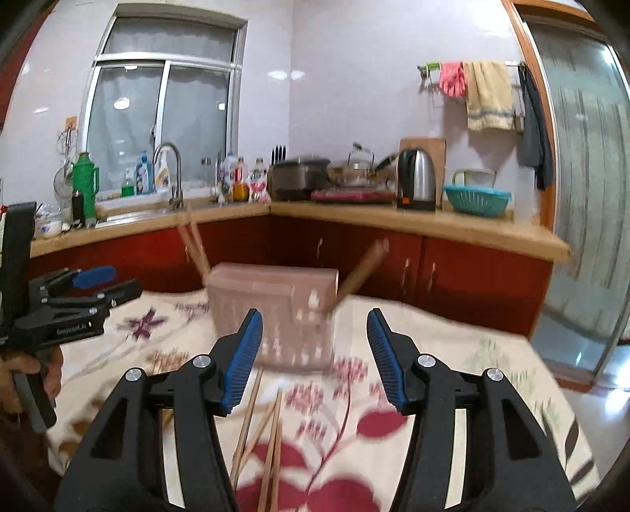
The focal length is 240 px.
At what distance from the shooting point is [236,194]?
137.7cm

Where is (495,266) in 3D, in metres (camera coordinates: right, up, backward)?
(0.450, -0.031, -0.488)

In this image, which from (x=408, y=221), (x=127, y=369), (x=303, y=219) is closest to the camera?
(x=127, y=369)

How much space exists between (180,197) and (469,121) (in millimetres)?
1510

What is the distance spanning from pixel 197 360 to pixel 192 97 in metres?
1.882

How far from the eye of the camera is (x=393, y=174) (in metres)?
1.084

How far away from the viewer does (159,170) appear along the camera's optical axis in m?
1.190

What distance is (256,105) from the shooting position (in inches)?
59.14

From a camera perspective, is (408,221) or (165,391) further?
(408,221)

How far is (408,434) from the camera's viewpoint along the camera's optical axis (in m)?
0.217

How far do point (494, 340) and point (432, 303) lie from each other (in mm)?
269

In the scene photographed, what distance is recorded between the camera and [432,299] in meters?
0.631

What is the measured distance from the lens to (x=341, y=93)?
1.331 metres

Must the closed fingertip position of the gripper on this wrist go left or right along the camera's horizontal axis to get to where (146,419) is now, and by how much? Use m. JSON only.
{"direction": "left", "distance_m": 0.055}

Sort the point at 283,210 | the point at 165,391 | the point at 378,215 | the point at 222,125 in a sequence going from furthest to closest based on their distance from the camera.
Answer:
the point at 222,125 → the point at 283,210 → the point at 378,215 → the point at 165,391

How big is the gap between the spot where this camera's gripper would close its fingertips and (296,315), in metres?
0.180

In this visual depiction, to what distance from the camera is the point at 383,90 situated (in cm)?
112.6

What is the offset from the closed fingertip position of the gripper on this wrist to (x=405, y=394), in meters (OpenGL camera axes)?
(0.028, -0.009, 0.064)

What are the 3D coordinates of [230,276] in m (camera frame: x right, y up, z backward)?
(-0.132, -0.035, -0.362)

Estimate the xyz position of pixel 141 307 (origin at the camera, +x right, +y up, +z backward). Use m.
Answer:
(-0.446, -0.137, -0.494)

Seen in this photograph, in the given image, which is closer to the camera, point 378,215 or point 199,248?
point 199,248

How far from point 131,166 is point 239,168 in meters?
0.715

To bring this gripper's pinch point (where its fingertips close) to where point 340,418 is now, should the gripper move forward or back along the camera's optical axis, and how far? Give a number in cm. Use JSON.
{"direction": "forward", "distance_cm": 12.3}

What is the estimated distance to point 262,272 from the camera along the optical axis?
35.7cm

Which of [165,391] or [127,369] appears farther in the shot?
[127,369]

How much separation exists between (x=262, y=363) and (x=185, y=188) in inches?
55.70

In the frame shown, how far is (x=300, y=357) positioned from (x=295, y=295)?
0.093 meters
